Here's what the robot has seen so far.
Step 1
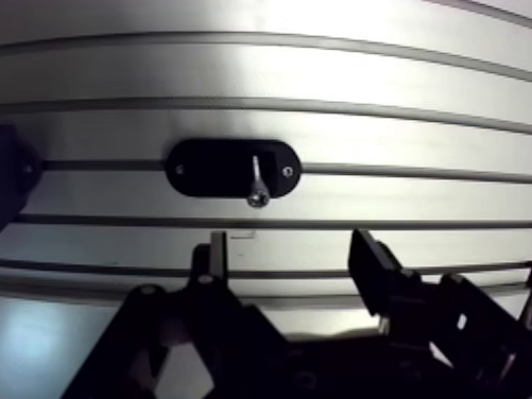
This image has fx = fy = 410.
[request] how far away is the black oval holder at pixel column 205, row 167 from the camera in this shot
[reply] 30.5 centimetres.
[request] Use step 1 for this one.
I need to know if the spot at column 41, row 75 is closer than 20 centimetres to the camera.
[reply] No.
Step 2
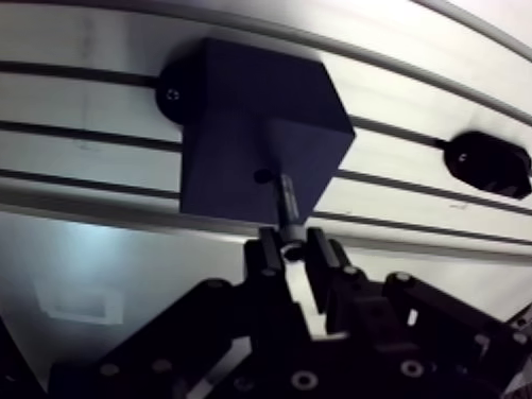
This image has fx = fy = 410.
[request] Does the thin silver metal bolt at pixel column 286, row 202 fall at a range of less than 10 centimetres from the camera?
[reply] No.
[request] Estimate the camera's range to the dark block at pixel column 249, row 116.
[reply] 18.1 centimetres.
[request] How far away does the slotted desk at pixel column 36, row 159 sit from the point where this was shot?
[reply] 26.7 centimetres.
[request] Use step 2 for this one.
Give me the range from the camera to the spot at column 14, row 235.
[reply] 30.8 centimetres.
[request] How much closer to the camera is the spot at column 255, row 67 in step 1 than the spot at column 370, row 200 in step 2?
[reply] 5.3 centimetres.
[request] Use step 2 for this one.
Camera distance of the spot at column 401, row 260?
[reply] 39.7 centimetres.
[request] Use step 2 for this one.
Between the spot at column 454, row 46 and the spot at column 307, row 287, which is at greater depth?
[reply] The spot at column 307, row 287.
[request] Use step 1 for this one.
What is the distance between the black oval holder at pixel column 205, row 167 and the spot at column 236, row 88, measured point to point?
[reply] 6.4 centimetres.
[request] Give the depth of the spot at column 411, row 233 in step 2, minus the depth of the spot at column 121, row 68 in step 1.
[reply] 11.2 centimetres.
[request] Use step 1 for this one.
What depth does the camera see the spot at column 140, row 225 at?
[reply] 33.2 centimetres.
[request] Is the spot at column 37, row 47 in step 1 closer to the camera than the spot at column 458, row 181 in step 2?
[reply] Yes.
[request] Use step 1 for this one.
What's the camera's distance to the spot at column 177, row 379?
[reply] 38.8 centimetres.
